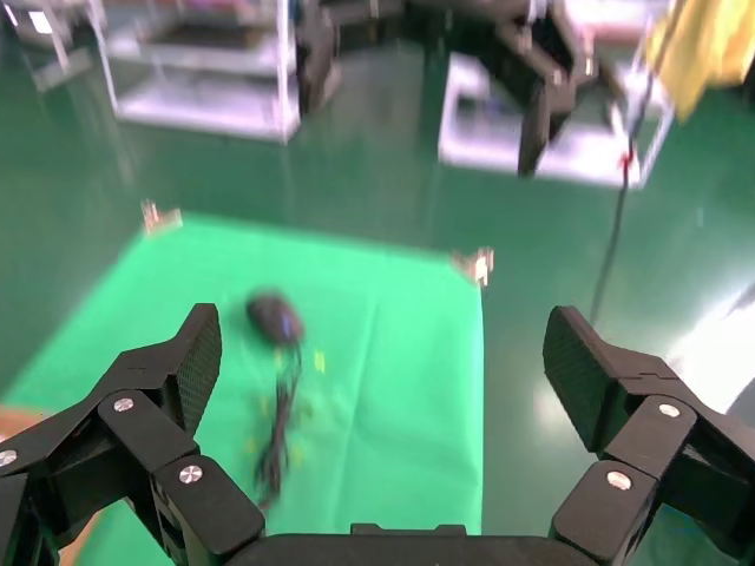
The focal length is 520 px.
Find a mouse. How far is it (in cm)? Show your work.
Pixel: (271, 313)
Opposite edges: (259, 332), (291, 305)
Span in pixels = √((291 − 259)² + (332 − 305)²) = 42 px
Real span ≈ 5.3 cm
Distance = focal length × real span / span in pixels = 520 × 5.3 / 42 = 65.6 cm
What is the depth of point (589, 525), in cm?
7.6
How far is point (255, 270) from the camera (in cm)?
74.4
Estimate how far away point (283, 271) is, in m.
0.74
